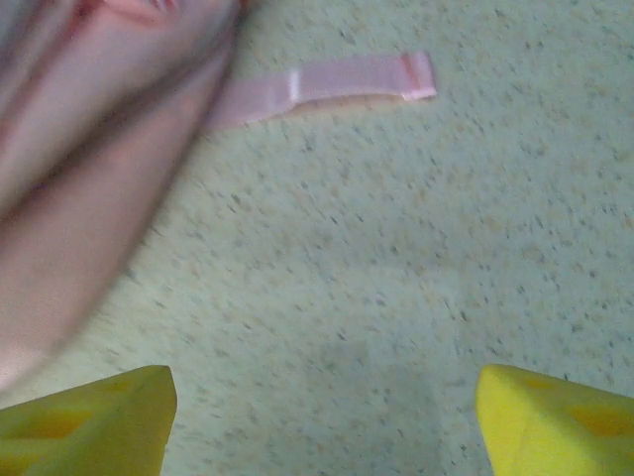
find the forward offset of the pink strap located at <256, 99> from the fingertips along the gripper's pointing direction
14.4 centimetres

The pink strap located at <256, 99>, left or right of the fingertips, and how much?
left 3.4 centimetres

Vertically, in the gripper's view, how far is the pink strap located at <256, 99> from the jaws' center line?
up 5.0 centimetres

